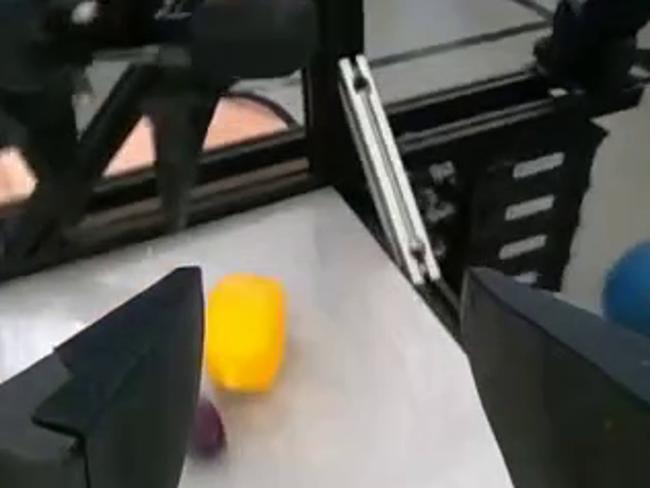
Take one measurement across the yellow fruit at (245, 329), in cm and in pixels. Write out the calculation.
True size ≈ 5.9 cm
Opposite edges: (242, 389), (248, 274)
Size in pixels = √((248 - 242)² + (389 - 274)²) = 115 px
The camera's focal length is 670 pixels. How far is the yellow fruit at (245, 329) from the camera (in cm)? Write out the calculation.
Distance = focal length × true size / size in pixels = 670 × 5.9 / 115 = 34.4 cm
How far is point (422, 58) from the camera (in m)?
2.315
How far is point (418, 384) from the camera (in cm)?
34.5
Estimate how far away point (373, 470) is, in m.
0.310
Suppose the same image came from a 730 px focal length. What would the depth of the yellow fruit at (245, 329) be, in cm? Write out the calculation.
Distance = focal length × true size / size in pixels = 730 × 5.9 / 115 = 37.5 cm
